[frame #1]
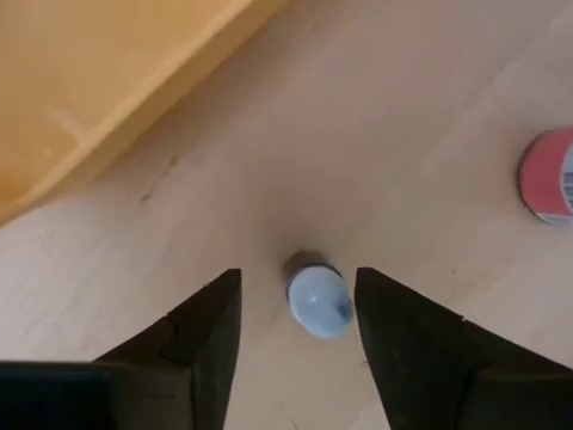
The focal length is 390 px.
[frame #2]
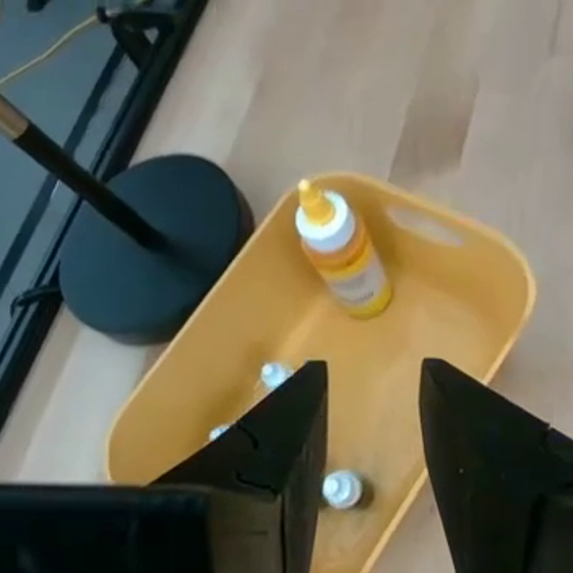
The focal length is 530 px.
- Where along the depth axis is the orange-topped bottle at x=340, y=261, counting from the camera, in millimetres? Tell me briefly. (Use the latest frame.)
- Looks like 268 mm.
